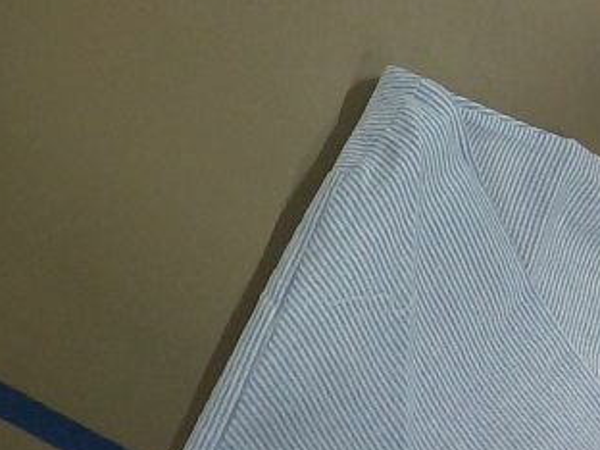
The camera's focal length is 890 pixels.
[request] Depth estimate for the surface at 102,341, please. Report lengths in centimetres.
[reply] Roughly 31.2 cm from the viewpoint.
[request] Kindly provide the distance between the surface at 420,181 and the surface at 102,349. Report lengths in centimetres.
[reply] That's roughly 15.6 cm.
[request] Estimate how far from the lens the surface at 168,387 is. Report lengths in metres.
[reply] Approximately 0.321 m.
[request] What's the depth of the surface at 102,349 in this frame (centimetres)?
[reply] Around 31.2 cm.
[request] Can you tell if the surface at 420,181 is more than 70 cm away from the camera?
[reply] no
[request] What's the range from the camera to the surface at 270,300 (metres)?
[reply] Depth: 0.345 m.
